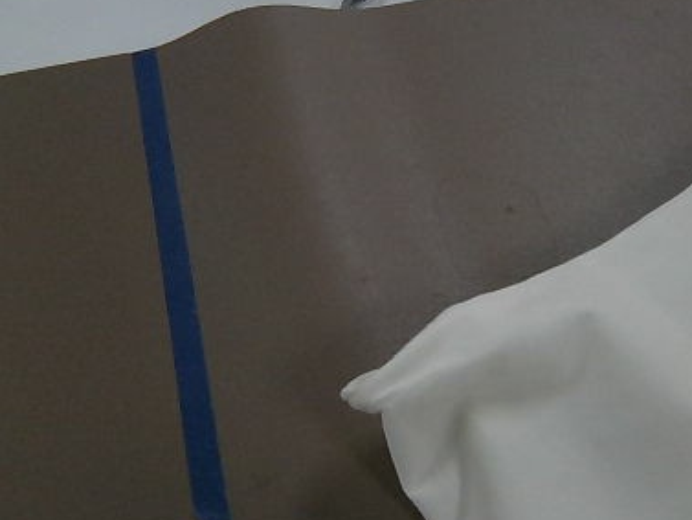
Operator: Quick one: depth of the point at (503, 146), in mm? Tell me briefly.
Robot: It's about 326 mm away.
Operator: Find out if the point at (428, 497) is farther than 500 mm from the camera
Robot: No.
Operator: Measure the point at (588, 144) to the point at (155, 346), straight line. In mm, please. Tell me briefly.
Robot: I'd say 177 mm.
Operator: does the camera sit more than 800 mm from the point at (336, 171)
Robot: No.
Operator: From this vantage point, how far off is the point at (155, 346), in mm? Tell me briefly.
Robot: About 286 mm from the camera.
